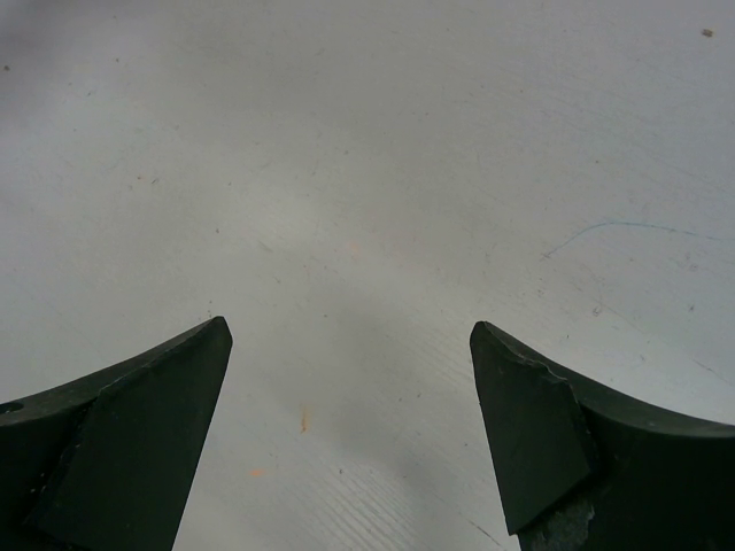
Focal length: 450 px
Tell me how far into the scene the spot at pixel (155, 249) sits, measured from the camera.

Estimated at 300 millimeters.

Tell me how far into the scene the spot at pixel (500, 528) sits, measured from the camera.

Estimated at 220 millimeters.

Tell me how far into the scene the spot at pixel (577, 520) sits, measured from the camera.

Estimated at 78 millimeters.

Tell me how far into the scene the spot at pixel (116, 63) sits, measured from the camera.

Estimated at 358 millimeters.

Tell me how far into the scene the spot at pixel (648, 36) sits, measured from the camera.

Estimated at 285 millimeters.

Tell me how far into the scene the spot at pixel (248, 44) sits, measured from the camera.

Estimated at 340 millimeters.

